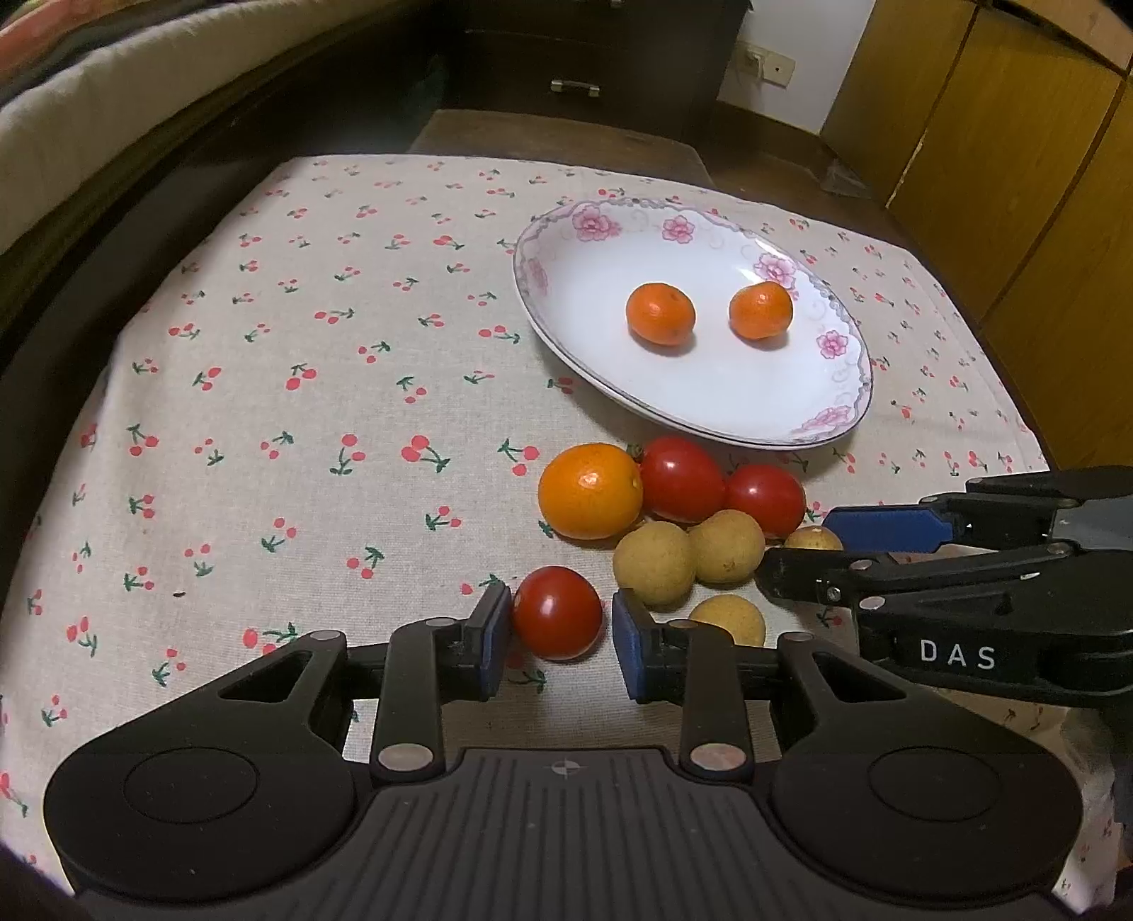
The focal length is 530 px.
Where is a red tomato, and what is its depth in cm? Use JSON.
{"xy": [556, 612], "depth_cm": 14.4}
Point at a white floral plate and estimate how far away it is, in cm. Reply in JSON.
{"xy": [792, 391], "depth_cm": 24.9}
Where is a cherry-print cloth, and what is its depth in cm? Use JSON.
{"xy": [324, 426], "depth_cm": 19.5}
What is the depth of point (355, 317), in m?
0.232
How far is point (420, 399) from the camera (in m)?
0.212
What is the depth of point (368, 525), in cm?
17.8
